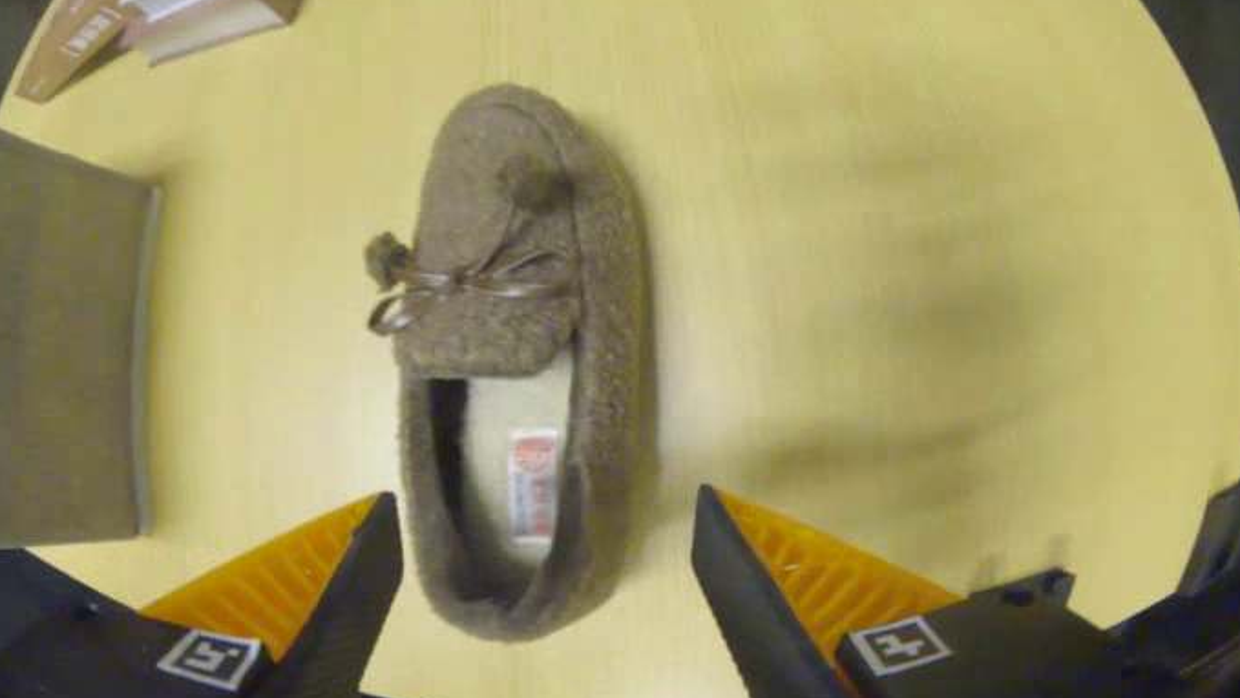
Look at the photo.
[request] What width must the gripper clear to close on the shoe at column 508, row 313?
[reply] 8.2 cm.
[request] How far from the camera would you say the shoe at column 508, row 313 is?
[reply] 18.6 cm.
